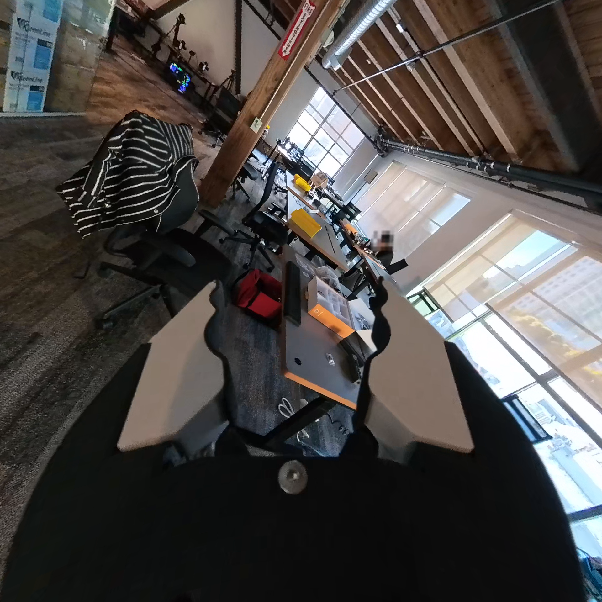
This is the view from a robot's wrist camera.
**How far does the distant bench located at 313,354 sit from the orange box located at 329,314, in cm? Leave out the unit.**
31.2

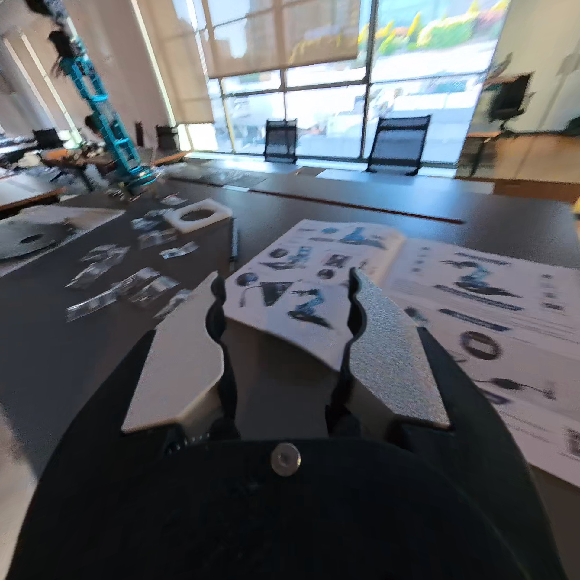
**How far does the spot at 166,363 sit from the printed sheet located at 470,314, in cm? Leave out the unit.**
31.5

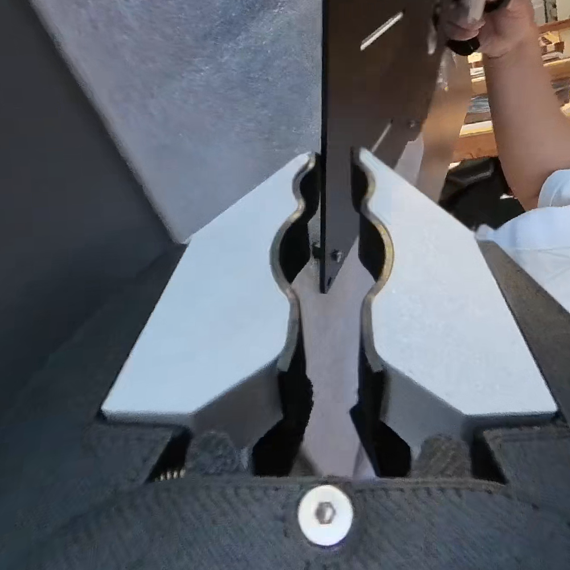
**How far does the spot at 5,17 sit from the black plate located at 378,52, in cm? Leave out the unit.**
12.3

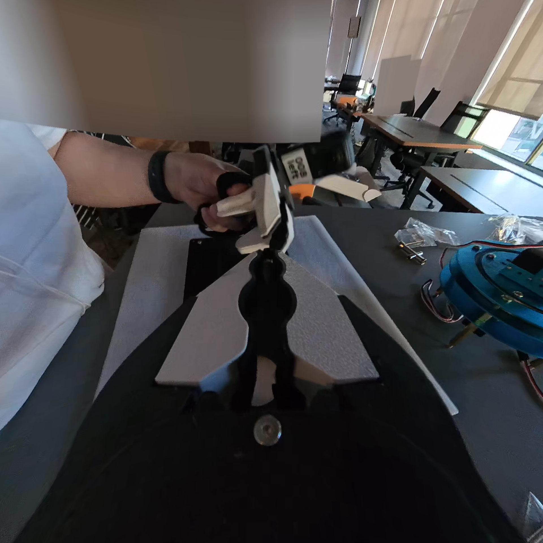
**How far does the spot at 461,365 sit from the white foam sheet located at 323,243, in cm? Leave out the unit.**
21.3

